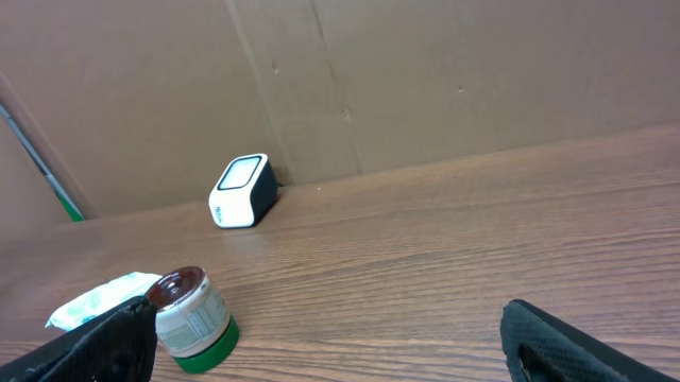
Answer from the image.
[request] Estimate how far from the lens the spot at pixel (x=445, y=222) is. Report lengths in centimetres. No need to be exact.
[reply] Depth: 44 cm.
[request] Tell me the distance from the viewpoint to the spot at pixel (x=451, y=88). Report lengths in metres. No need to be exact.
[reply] 0.55 m, roughly.
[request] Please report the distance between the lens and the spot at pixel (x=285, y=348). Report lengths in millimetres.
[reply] The camera is 330 mm from the spot at pixel (x=285, y=348).
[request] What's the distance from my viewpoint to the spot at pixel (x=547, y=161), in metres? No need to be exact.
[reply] I'd say 0.50 m.
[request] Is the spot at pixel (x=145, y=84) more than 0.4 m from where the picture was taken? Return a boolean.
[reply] True
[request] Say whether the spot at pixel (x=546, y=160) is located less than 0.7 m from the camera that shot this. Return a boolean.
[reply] True
